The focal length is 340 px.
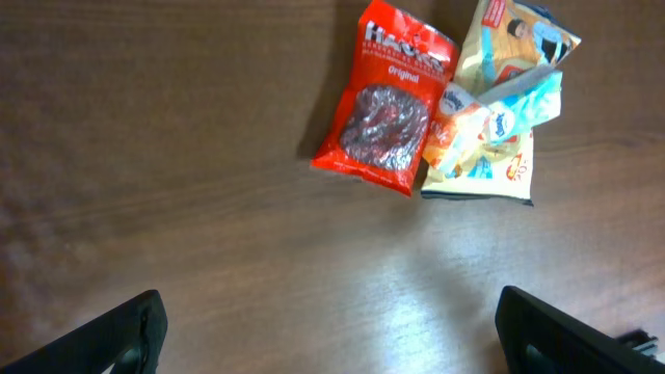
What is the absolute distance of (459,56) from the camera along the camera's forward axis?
345mm

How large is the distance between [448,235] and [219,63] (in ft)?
1.023

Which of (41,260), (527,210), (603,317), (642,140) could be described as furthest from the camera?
(603,317)

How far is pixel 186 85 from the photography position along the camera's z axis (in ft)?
0.968

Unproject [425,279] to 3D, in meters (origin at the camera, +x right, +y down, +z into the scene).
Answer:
(0.111, 0.111, 0.407)

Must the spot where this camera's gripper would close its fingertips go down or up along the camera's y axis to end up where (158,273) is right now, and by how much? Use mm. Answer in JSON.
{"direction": "down", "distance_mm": 47}

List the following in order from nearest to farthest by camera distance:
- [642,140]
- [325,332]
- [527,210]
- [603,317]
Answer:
[325,332]
[527,210]
[642,140]
[603,317]

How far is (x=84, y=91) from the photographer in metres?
0.273

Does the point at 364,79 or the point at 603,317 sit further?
the point at 603,317

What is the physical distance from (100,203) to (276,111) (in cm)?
17.4

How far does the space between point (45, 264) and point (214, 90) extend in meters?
0.207

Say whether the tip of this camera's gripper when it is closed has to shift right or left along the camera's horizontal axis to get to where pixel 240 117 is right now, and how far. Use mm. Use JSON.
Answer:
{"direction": "left", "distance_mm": 85}

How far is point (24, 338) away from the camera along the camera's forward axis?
0.288 metres

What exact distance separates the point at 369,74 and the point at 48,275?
0.331m

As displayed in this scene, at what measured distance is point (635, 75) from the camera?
0.458m

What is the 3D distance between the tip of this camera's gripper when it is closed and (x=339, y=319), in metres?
0.307

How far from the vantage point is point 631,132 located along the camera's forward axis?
0.475 metres

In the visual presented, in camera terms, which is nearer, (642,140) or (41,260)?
(41,260)

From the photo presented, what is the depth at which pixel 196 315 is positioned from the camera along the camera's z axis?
33.0 cm

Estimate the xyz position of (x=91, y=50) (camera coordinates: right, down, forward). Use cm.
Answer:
(-19.5, -11.1, 27.0)

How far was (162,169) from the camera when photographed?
30.0cm

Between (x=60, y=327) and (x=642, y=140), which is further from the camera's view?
(x=642, y=140)

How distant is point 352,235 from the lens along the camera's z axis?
368 millimetres

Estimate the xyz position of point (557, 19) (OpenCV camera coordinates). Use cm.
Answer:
(27.1, -20.4, 40.4)

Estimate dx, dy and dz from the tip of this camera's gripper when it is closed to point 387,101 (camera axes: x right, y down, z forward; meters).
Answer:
(0.051, -0.113, 0.216)

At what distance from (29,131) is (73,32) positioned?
0.086 metres

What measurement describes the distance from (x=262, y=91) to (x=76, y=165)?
169 mm
